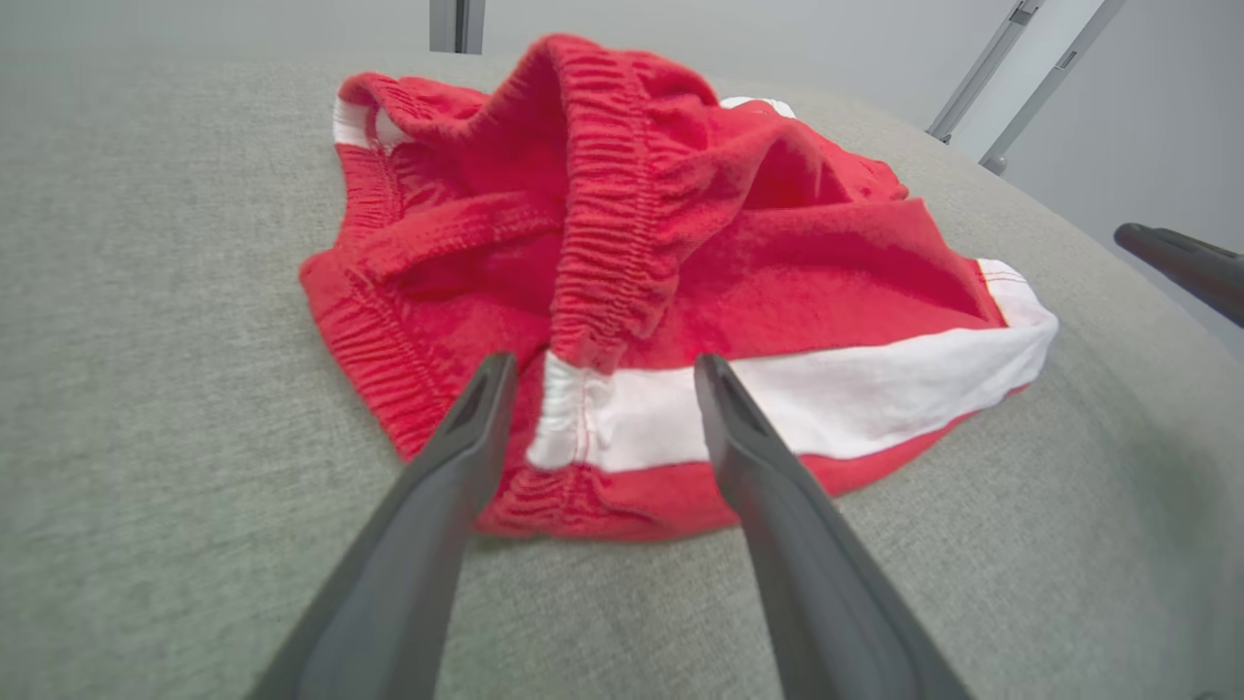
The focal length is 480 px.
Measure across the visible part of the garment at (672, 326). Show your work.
Physical size ≈ 10.6 cm
Opposite edges: (628, 539), (719, 106)
Size in pixels = √((719 − 628)² + (539 − 106)²) = 442 px
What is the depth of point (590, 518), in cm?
10.9
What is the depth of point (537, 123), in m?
0.124
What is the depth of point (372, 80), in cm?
16.7
